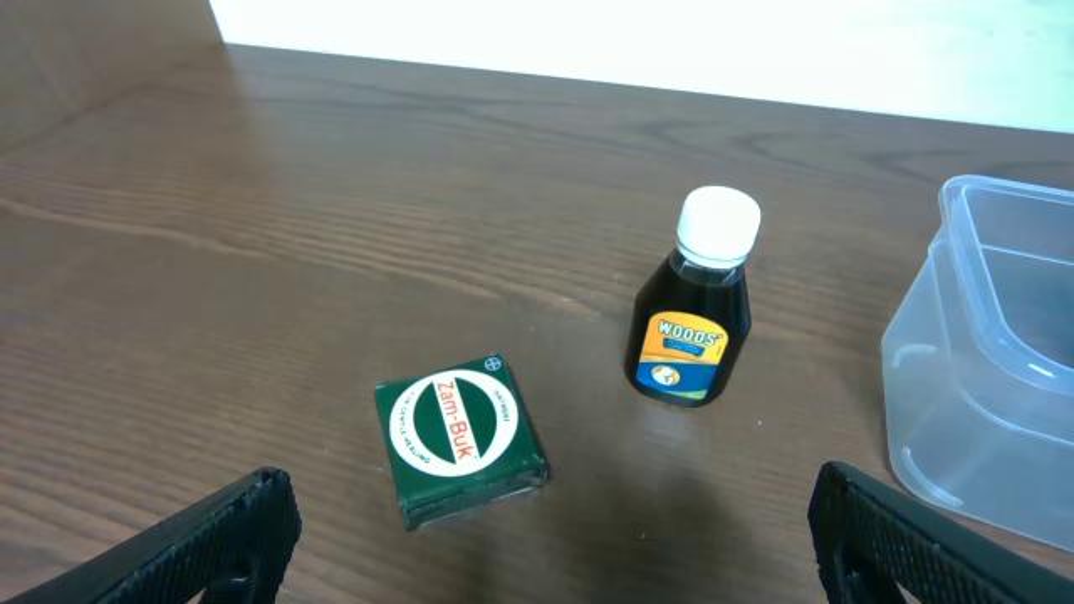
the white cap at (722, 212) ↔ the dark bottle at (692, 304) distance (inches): 1.7
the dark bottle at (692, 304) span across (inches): 1.8
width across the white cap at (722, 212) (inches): 1.2
